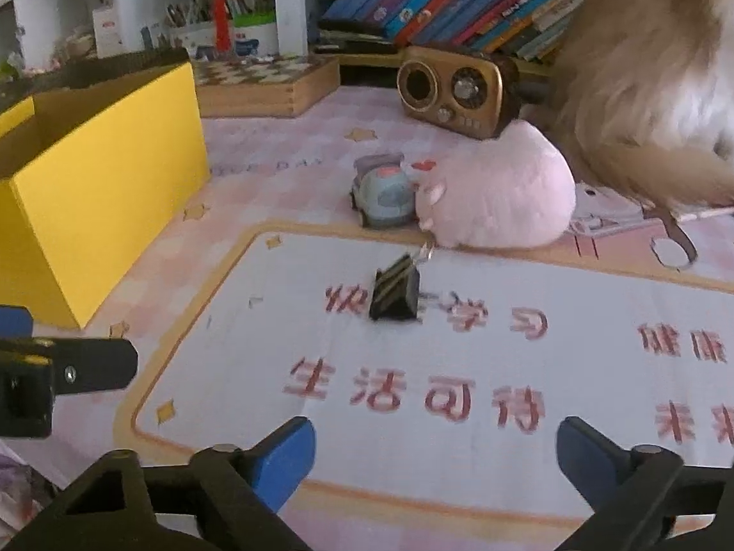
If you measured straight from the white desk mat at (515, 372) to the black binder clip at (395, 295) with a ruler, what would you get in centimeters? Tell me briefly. I get 8.1 centimetres.
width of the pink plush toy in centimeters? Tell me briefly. 10.6 centimetres, roughly.
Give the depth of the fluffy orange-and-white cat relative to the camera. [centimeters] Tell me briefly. Maybe 35.3 centimetres.
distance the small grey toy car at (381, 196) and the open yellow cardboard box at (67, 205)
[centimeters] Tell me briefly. approx 21.6 centimetres
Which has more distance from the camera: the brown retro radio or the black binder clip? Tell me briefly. The brown retro radio is further.
